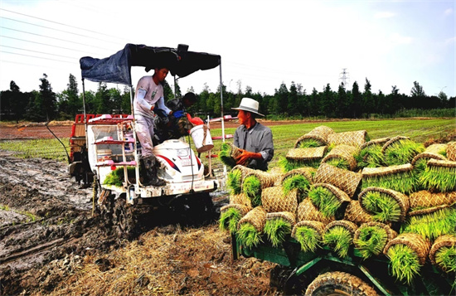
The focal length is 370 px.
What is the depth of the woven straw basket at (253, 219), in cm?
372.7
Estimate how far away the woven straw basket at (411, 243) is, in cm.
278.3
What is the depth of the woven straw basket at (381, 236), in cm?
299.1
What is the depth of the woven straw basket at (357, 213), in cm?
325.6
